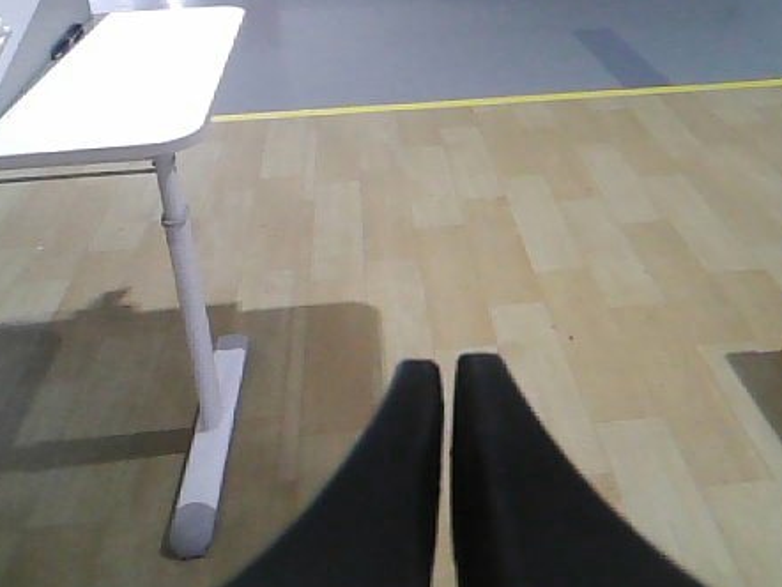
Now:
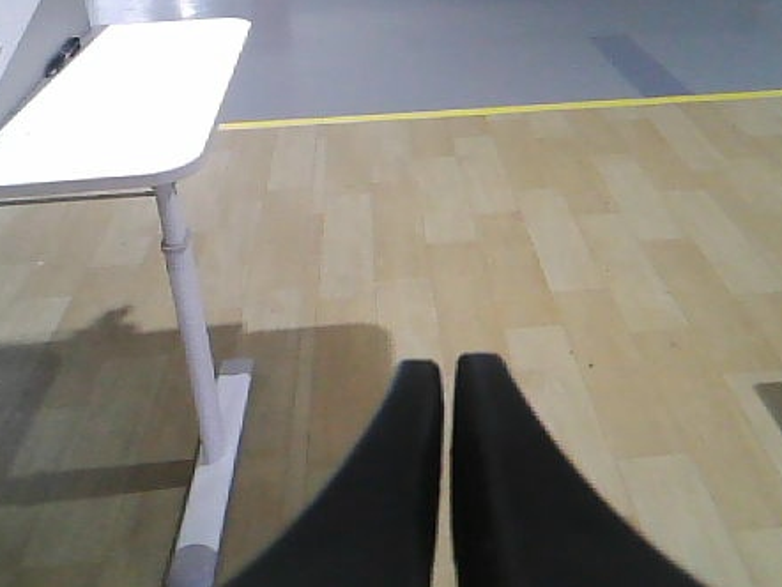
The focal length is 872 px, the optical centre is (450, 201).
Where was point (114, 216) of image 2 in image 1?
[110, 204]
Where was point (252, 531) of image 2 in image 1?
[248, 492]
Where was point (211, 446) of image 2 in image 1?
[209, 414]
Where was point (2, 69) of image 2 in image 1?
[13, 51]
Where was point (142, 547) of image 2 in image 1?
[144, 507]
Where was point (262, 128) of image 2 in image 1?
[254, 119]
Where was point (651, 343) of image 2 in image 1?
[629, 318]
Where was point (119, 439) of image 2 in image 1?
[120, 410]
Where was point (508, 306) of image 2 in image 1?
[493, 285]
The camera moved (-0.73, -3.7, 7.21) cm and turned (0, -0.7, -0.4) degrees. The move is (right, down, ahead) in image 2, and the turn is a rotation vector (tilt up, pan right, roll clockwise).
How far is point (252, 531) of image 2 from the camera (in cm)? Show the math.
Same point in image 1: (248, 492)
Lens distortion: small
Without the rotation = (248, 492) rotated by (0, 0.7, 0.4) degrees = (257, 490)
Shift in y = 490 - 531 = -41 px
Pixels from centre = 490 - 201 = 289 px
Depth = (focal length × move down - pixels from centre × move ahead) / shift = (872 × (-3.7) - 289 × 7.21) / (-41) = (-3226.4 - 2083.69) / (-41) = -5310.09 / (-41) = 129.5 cm
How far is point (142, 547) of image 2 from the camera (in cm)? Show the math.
Same point in image 1: (144, 507)
Lens distortion: small
Without the rotation = (144, 507) rotated by (0, 0.7, 0.4) degrees = (154, 504)
Shift in y = 504 - 547 = -43 px
Pixels from centre = 504 - 201 = 303 px
Depth = (focal length × move down - pixels from centre × move ahead) / shift = (872 × (-3.7) - 303 × 7.21) / (-43) = (-3226.4 - 2184.63) / (-43) = -5411.03 / (-43) = 125.8 cm
